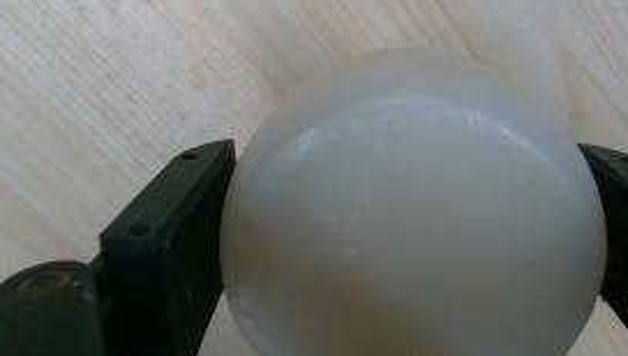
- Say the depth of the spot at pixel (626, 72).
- Somewhere near 5.5 inches.
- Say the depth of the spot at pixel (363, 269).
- Somewhere near 2.9 inches.
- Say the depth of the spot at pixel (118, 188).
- Somewhere near 6.2 inches.
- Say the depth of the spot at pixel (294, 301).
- Somewhere near 3.0 inches.
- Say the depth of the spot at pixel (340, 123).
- Somewhere near 2.7 inches.
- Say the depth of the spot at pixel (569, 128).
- Somewhere near 5.7 inches.
